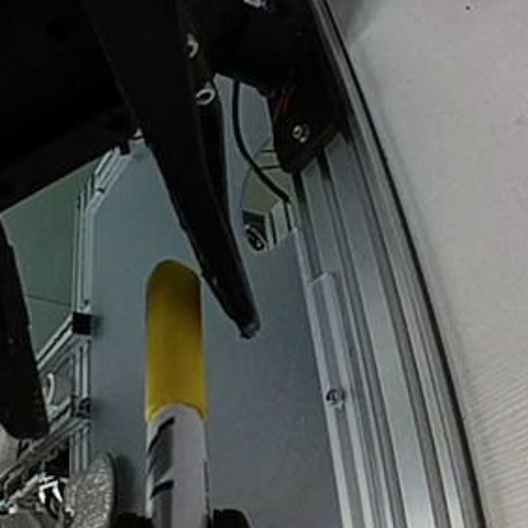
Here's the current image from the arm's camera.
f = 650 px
I'd like the distance from the camera to the yellow cap. In cm, please. Round it. Number only.
13
Is the yellow cap more than 2.2 cm in width? True or false?
false
